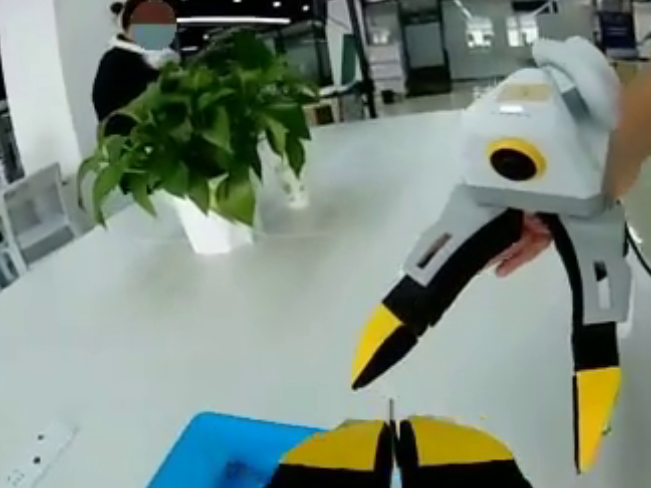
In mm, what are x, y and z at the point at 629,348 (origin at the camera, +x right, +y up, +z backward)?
(258, -95, -290)

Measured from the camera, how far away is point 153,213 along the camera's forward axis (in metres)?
0.64

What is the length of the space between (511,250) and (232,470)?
0.841ft

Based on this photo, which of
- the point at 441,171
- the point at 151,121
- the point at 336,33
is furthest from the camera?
the point at 336,33

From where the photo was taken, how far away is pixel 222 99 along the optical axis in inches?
20.76

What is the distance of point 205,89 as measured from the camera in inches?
22.67

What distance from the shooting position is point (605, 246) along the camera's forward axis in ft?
0.58

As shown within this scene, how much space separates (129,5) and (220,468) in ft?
5.56

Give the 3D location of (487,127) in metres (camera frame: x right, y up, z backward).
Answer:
(0.071, 0.052, -0.173)

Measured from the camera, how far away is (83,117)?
2.70 m

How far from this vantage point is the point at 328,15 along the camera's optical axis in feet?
6.10

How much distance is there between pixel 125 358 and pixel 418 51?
5875 millimetres

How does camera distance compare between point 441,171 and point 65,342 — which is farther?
point 441,171

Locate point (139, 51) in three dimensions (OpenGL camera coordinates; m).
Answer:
(-0.728, 0.706, -1.380)

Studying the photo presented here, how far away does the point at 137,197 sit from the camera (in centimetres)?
60.9

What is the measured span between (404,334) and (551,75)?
15.6 cm

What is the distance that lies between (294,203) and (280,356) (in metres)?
0.45

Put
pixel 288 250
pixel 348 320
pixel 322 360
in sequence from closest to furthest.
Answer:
pixel 322 360, pixel 348 320, pixel 288 250

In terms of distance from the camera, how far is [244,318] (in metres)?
0.49

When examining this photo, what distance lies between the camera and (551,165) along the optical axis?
6.59 inches

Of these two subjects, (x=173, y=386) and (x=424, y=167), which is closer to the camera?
(x=173, y=386)

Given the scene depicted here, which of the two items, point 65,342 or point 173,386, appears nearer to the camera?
point 173,386

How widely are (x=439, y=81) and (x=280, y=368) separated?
581.5 cm
